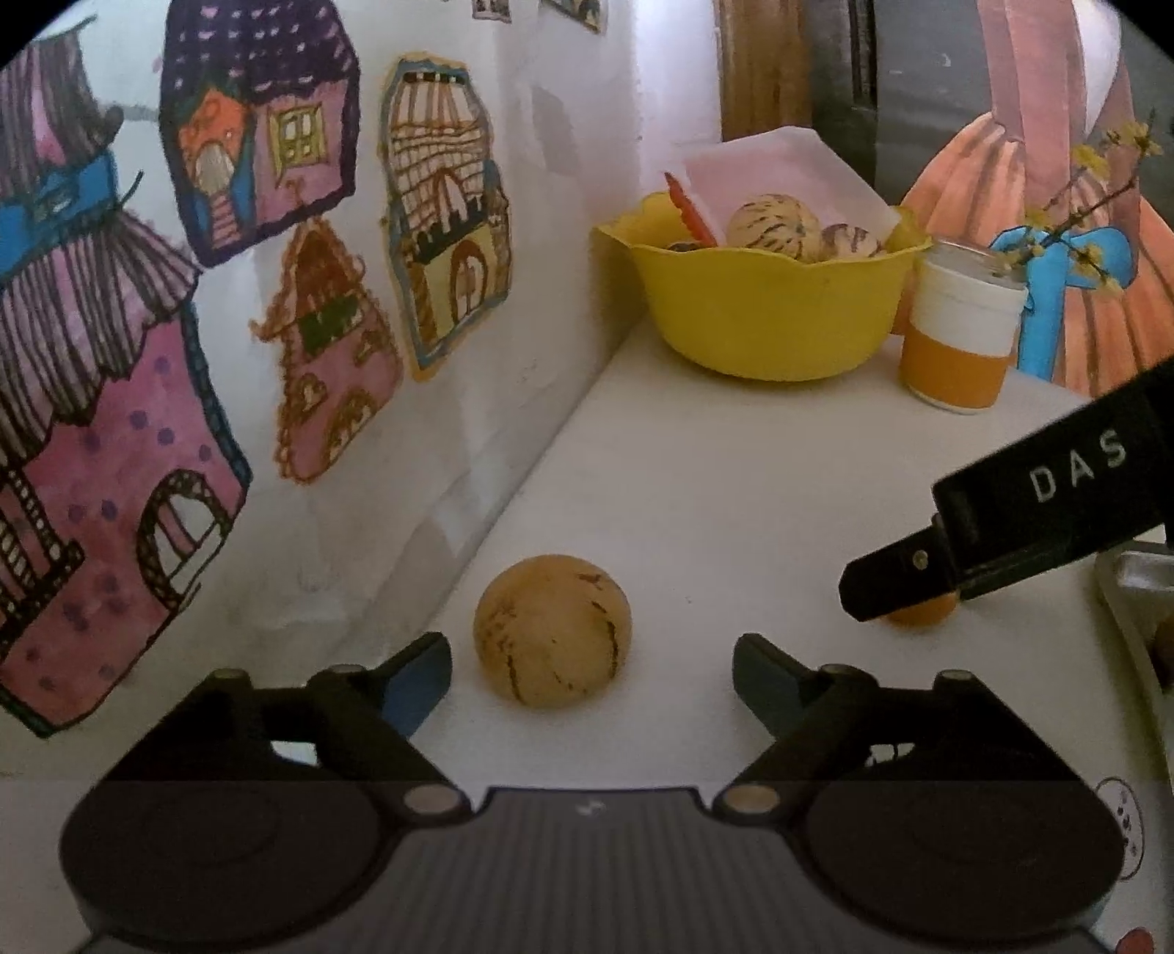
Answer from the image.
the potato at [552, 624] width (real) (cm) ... 4.4
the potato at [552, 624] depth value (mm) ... 143
